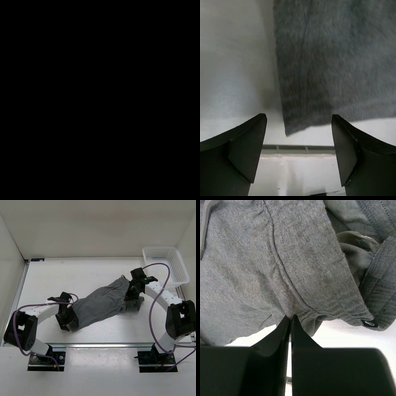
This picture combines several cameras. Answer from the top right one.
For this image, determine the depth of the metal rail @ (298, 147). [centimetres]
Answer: approximately 24.5 centimetres
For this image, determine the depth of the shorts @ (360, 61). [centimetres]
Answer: approximately 11.8 centimetres
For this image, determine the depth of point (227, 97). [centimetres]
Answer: approximately 13.0 centimetres
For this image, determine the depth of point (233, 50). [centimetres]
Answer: approximately 9.7 centimetres
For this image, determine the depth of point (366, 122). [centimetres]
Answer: approximately 20.7 centimetres
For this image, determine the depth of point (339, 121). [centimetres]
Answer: approximately 11.9 centimetres
